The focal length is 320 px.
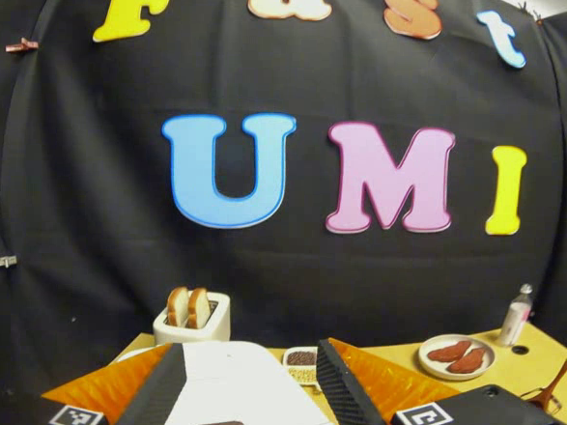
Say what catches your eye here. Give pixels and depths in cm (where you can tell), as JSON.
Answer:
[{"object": "small bottle", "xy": [515, 315]}, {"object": "white toaster", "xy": [192, 333], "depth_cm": 50.2}, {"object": "wooden spoon", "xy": [559, 378]}, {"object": "plate", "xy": [457, 356], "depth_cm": 59.2}]

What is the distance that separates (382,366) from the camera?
11.4 cm

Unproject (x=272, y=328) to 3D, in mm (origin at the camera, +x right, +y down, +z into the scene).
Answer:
(-21, 355, 776)

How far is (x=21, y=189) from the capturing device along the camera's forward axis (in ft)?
2.106

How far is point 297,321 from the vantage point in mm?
776

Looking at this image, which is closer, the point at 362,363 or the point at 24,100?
the point at 362,363

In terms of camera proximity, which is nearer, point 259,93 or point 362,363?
point 362,363

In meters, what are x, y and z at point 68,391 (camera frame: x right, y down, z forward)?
(-0.076, 0.077, 0.074)

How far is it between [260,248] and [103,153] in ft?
1.644

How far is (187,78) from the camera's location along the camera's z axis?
704mm

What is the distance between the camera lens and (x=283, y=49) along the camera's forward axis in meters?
0.718

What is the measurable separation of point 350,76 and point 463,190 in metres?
0.469

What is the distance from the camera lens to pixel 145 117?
69.8 centimetres

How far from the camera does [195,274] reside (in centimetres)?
75.0

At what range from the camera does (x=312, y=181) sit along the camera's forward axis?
2.457 feet

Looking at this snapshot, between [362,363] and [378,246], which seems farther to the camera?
[378,246]

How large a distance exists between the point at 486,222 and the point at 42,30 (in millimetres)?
1578

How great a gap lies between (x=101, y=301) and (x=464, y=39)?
1440mm
